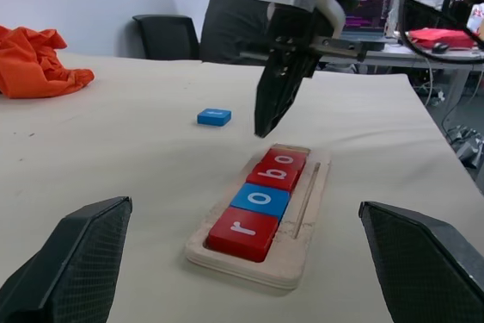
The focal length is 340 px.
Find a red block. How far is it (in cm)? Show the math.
Pixel: (242, 234)
Opposite edges: (214, 225), (271, 241)
Apparent span = sqrt((271 - 214)**2 + (241 - 225)**2) = 59 px
Real span ~ 3.0 cm
Distance from the camera = focal length * real span / apparent span = 340 * 3.0 / 59 = 17.3 cm
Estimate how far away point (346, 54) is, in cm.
24.4
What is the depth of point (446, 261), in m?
0.065
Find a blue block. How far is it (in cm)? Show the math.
Pixel: (255, 198)
Opposite edges: (238, 192), (286, 207)
Apparent span = sqrt((286 - 238)**2 + (207 - 192)**2) = 50 px
Real span ~ 3.0 cm
Distance from the camera = focal length * real span / apparent span = 340 * 3.0 / 50 = 20.4 cm
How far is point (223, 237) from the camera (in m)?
0.168
